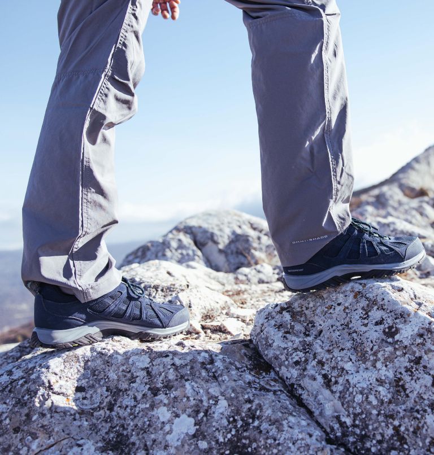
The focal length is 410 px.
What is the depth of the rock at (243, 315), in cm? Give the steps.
Edge pixels: (227, 311), (255, 314)
True span ≈ 16.6 cm
Span in pixels = √((255 - 227)² + (314 - 311)²) = 28 px
Distance = focal length × true span / span in pixels = 410 × 16.6 / 28 = 243.1 cm
